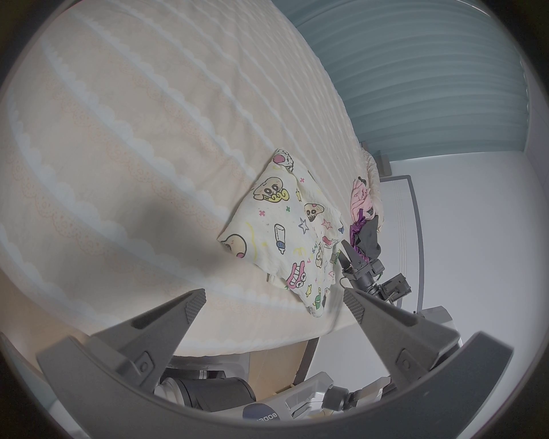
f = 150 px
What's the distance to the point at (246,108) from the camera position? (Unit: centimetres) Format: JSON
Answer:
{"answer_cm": 20.3}
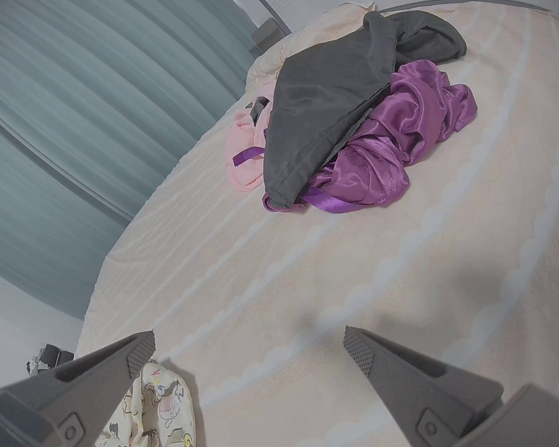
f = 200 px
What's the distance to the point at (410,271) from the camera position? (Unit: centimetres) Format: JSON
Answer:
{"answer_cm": 13.6}
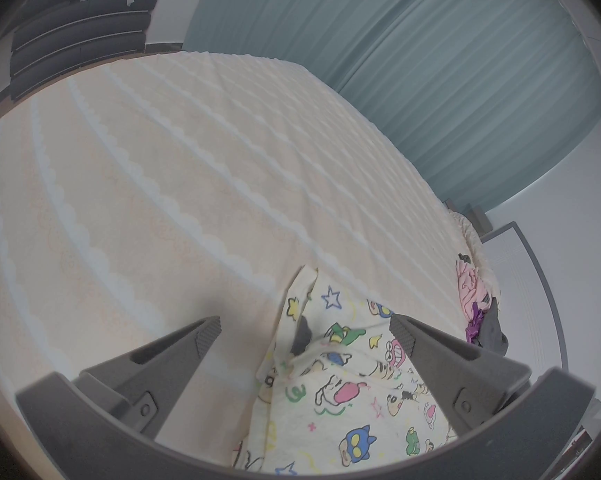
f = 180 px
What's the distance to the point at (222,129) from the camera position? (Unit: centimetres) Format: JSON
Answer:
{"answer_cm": 22.0}
